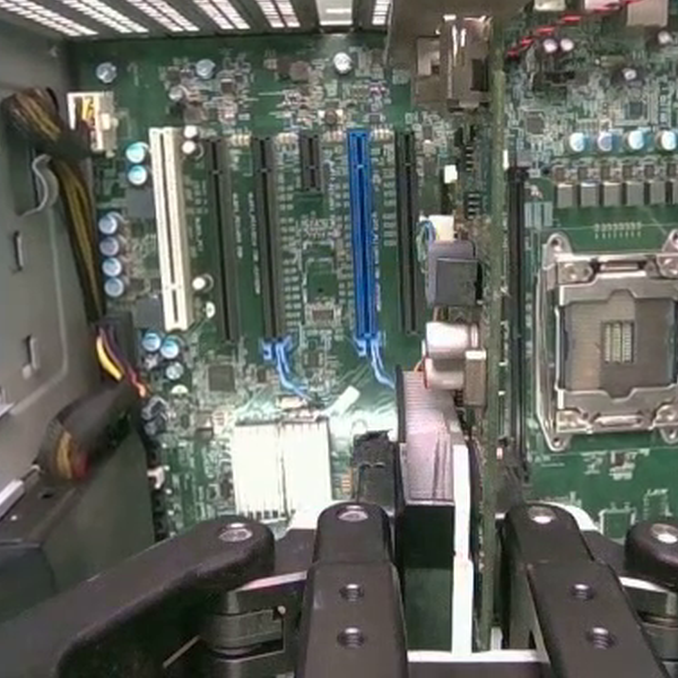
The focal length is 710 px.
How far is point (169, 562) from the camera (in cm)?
9.3
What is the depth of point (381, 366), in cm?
32.0
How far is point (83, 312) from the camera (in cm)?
30.5
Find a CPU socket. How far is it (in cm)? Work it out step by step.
Pixel: (614, 341)
Opposite edges: (612, 255), (616, 430)
Apparent size = sqrt((616 - 612)**2 + (430 - 255)**2) = 175 px
Real size ~ 8.3 cm
Distance = focal length * real size / apparent size = 710 * 8.3 / 175 = 33.7 cm
